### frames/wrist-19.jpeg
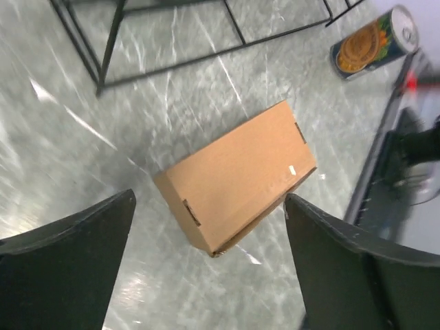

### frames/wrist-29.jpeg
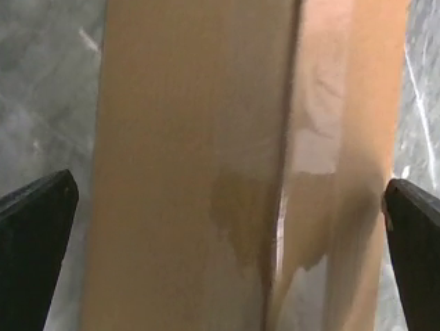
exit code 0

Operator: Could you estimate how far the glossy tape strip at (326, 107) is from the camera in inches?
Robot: 5.2 inches
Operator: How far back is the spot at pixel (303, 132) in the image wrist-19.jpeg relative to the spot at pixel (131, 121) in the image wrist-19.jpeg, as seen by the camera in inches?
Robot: 4.9 inches
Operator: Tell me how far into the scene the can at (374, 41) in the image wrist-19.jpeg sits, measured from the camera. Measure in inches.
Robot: 16.0 inches
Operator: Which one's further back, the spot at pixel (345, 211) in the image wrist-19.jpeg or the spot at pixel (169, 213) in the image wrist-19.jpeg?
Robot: the spot at pixel (345, 211) in the image wrist-19.jpeg
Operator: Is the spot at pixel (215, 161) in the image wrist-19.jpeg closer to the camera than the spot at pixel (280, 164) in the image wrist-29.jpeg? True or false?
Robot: false
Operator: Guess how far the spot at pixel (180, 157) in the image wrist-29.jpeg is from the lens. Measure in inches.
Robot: 6.2 inches
